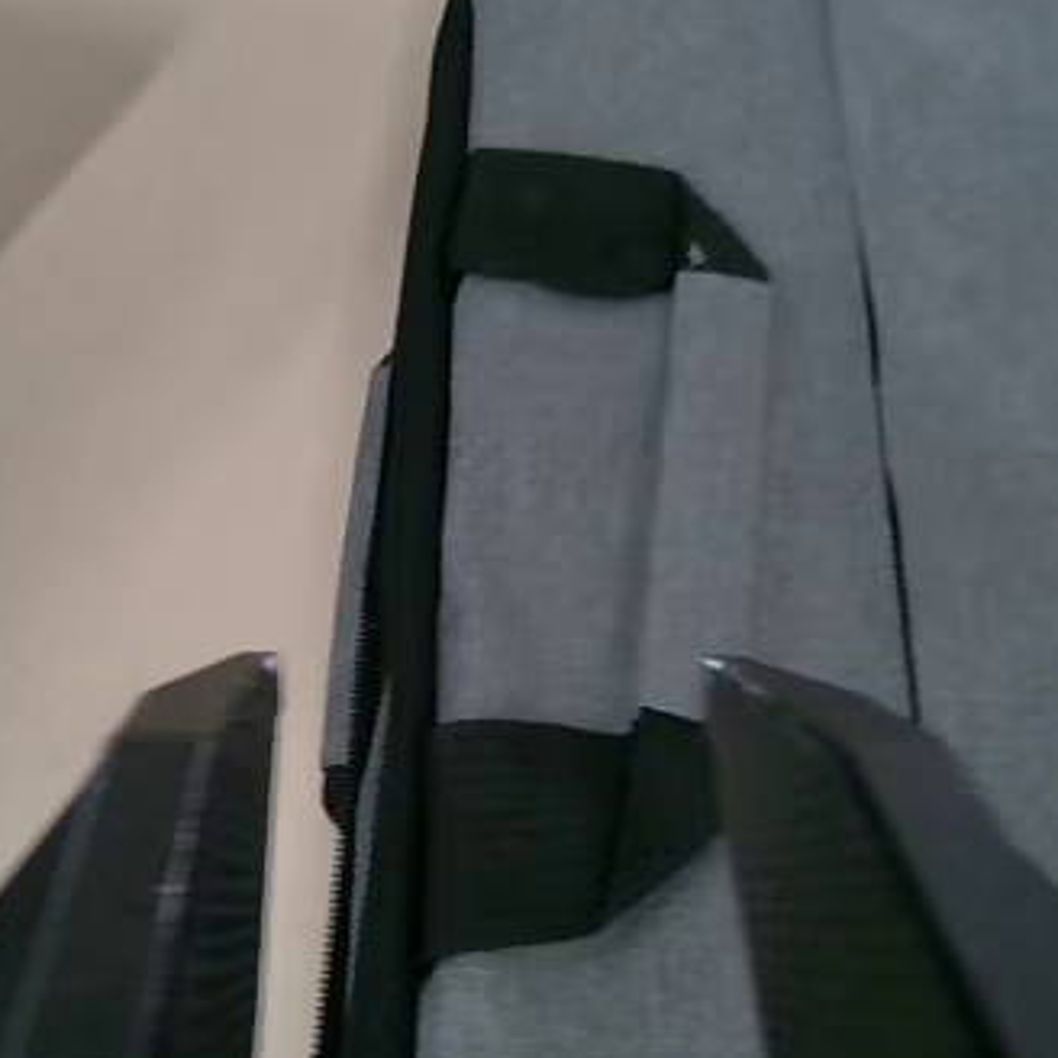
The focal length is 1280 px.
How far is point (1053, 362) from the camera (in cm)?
23.5
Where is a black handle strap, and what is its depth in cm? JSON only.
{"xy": [543, 833], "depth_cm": 19.8}
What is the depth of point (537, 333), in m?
0.247
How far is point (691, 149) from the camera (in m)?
0.277
